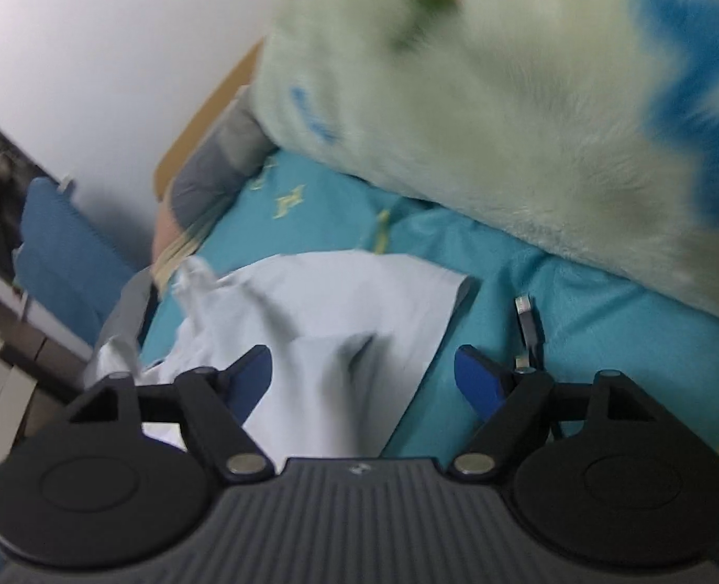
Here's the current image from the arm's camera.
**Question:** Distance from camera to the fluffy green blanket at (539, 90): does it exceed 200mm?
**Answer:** nope

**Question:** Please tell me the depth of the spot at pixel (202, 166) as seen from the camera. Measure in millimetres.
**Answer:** about 615mm

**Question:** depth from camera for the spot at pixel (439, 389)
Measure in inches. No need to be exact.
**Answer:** about 6in

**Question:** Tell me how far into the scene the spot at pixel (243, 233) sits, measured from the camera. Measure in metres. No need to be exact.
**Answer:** about 0.48m

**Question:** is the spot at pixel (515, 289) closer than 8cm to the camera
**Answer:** nope

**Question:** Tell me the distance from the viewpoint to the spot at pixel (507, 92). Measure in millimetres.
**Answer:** about 98mm

